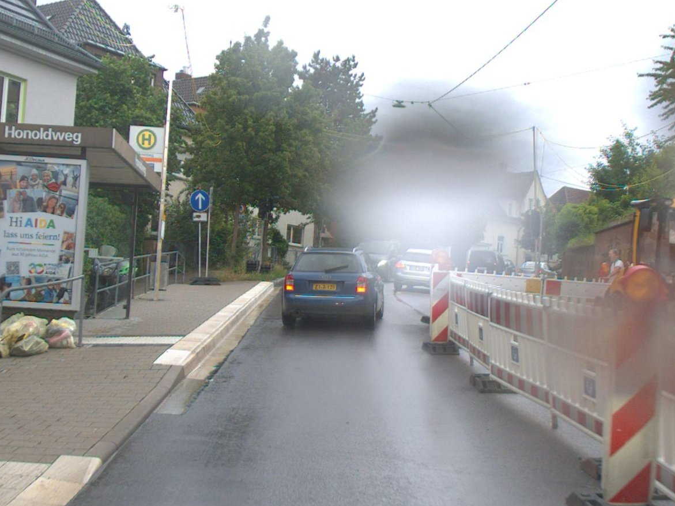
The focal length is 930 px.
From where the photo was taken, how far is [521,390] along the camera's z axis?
935 centimetres

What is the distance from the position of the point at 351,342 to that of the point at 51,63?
505 inches

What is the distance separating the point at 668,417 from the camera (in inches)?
207

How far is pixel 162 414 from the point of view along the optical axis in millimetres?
8485

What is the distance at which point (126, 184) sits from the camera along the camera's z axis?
15886 mm

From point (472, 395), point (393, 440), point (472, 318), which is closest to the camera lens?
point (393, 440)

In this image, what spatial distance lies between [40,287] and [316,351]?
394cm

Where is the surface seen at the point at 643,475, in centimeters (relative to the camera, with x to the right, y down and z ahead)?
(175, 121, 532)

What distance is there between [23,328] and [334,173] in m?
37.4

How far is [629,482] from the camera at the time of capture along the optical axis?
533 centimetres

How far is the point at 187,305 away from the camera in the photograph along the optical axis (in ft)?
61.0

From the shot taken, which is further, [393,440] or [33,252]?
[33,252]

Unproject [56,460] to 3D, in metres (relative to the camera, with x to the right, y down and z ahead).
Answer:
(-1.91, 1.35, 6.33)

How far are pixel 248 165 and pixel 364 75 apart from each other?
37.0 meters

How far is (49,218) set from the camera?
12.0 m

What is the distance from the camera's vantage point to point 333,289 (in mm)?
16064

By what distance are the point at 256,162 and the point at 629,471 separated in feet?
93.5

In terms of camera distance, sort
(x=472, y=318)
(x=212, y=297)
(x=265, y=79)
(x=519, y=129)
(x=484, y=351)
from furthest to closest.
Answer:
(x=519, y=129) → (x=265, y=79) → (x=212, y=297) → (x=472, y=318) → (x=484, y=351)

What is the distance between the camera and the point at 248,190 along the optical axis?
3227cm

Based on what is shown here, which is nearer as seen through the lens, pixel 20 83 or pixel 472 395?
pixel 472 395

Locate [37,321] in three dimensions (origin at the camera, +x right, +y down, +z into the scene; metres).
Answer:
(-3.70, 0.81, 11.50)

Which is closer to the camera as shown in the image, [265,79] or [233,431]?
[233,431]

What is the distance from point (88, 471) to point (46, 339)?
225 inches
